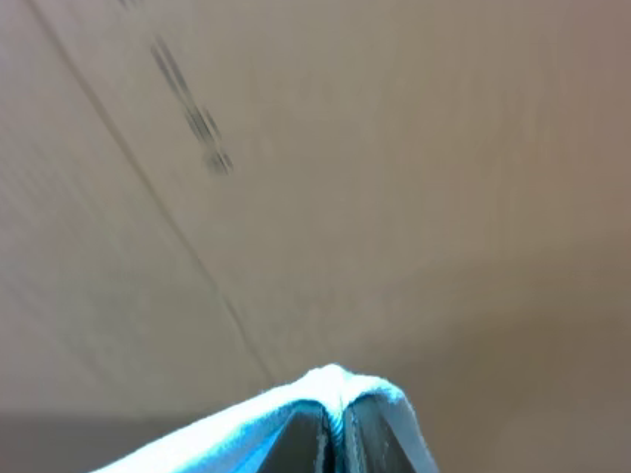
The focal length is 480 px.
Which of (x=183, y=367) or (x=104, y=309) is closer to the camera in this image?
(x=104, y=309)

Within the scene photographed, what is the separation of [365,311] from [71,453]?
1.230 ft

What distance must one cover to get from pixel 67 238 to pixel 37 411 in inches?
9.43

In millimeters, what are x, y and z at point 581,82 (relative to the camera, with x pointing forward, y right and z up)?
(246, 141, 82)

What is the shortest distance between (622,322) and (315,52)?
303 millimetres

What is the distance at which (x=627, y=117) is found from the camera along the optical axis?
257 millimetres

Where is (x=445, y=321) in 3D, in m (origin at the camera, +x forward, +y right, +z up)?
(0.361, 0.099, -0.065)

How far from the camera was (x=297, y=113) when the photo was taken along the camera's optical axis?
10.47 inches

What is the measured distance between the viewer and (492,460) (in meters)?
0.47

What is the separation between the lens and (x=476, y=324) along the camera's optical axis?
36.0 cm

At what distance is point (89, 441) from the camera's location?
1.621 ft

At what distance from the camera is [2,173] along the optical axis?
0.988ft

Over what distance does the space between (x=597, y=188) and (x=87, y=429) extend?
497 mm

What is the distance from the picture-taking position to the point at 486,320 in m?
0.36

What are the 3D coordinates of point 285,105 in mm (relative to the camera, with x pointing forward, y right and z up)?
(264, -16, 72)

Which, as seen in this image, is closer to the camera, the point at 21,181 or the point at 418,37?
the point at 418,37

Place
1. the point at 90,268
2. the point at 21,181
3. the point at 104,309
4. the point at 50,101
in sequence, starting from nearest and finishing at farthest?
the point at 50,101 < the point at 21,181 < the point at 90,268 < the point at 104,309

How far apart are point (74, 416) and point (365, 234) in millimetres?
354

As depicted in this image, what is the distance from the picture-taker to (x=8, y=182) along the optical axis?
0.999 ft

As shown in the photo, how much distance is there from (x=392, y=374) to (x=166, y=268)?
20.3 centimetres

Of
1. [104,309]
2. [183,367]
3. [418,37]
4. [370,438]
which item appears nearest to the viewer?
[370,438]

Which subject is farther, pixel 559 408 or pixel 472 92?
pixel 559 408

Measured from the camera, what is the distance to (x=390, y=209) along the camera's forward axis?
30.1 centimetres
